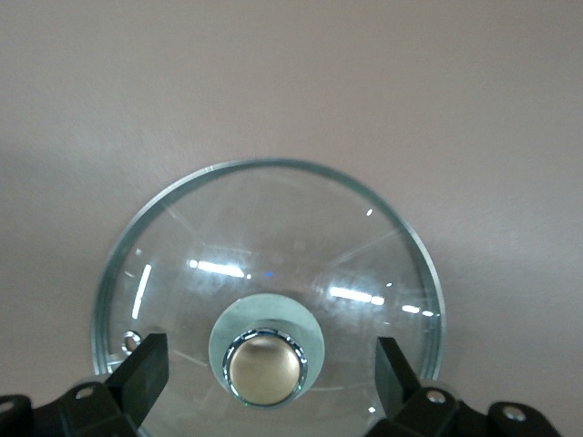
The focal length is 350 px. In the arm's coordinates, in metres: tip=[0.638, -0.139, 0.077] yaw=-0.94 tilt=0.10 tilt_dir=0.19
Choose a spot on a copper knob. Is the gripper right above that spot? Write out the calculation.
Copper knob: pixel (264, 367)
Going straight down, the gripper lands at: (272, 346)
Error right in the image ≈ -0.004 m
Error up in the image ≈ -0.011 m
Image right, in the arm's axes = (cos(yaw), sin(yaw)) = (cos(-0.94), sin(-0.94)) = (0.590, -0.808)
Image up, in the arm's axes = (-sin(yaw), cos(yaw)) = (0.808, 0.590)
Move = error right * image right + error up * image up = -0.004 * (0.590, -0.808) + (-0.011) * (0.808, 0.590) = (-0.011, -0.003) m
Goal = tip + move = (0.638, -0.139) + (-0.011, -0.003) = (0.627, -0.142) m
Distance to move = sqrt((-0.011)^2 + (-0.003)^2) = 0.011 m
Lined up (within 0.02 m)? 0.011 < 0.02, so yes
